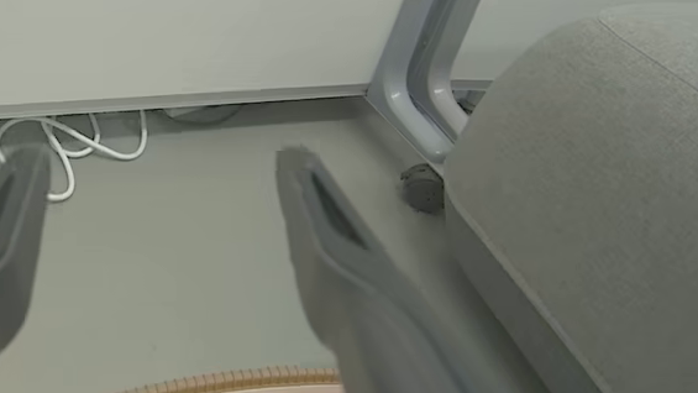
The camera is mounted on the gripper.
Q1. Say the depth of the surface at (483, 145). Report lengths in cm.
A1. 64.2 centimeters

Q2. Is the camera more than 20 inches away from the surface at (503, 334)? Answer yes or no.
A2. yes

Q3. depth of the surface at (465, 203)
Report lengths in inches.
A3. 26.3 inches

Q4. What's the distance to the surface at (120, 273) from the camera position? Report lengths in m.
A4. 0.607 meters

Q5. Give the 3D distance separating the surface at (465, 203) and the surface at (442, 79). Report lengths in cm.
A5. 31.8 centimeters

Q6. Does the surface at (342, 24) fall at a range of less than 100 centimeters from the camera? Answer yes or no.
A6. yes

